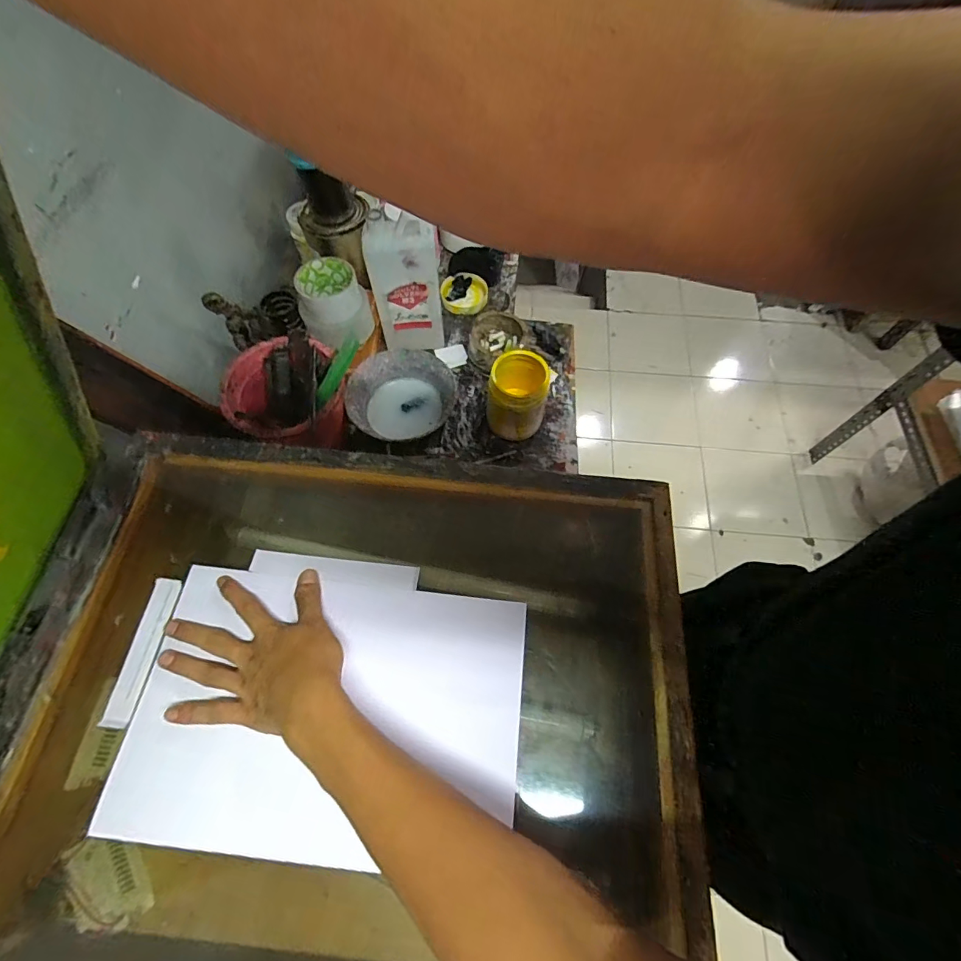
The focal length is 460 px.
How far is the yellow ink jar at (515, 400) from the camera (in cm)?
65.6
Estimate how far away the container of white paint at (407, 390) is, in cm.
68.3
